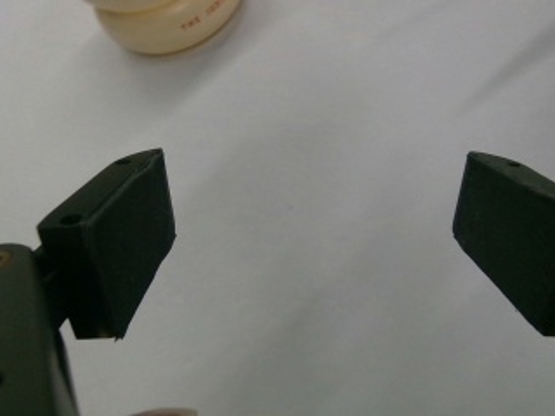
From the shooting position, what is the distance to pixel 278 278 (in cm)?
17.3

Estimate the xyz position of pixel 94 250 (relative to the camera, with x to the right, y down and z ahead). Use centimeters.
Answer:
(-3.5, 0.8, 7.3)

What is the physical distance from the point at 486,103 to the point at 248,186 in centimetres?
12.5

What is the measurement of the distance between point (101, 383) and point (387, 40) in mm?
228

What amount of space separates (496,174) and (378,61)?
0.140m

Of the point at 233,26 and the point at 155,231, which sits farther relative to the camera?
the point at 233,26

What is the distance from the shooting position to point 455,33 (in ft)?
0.657

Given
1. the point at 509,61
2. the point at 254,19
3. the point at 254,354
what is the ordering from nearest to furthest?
the point at 254,354, the point at 509,61, the point at 254,19

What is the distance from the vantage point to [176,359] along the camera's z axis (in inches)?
6.66

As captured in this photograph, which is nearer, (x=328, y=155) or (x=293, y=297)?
(x=293, y=297)

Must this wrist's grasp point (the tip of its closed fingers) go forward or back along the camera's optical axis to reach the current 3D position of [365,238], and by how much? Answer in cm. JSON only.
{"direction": "forward", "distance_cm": 6.2}

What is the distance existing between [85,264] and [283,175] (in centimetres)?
12.9

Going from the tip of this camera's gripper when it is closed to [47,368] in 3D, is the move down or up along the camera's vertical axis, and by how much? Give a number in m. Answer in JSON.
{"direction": "down", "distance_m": 0.026}

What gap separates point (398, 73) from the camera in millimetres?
200

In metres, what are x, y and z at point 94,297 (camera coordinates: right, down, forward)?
(-0.036, 0.018, 0.076)

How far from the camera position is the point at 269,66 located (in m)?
0.224

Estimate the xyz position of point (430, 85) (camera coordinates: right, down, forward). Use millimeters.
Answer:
(80, -64, 192)

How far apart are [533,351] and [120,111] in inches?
9.78

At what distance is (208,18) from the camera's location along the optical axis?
22.6 cm

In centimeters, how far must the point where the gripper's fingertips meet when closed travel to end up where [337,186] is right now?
7.8

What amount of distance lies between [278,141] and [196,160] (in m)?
0.047

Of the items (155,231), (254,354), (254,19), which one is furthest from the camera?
(254,19)

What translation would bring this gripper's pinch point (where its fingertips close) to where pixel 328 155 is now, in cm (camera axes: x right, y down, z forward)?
(1.7, -2.2, 8.4)

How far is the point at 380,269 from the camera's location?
163 mm

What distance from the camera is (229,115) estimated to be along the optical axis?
21.7cm

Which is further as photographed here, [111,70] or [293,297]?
[111,70]

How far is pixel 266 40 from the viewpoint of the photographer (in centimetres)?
23.3
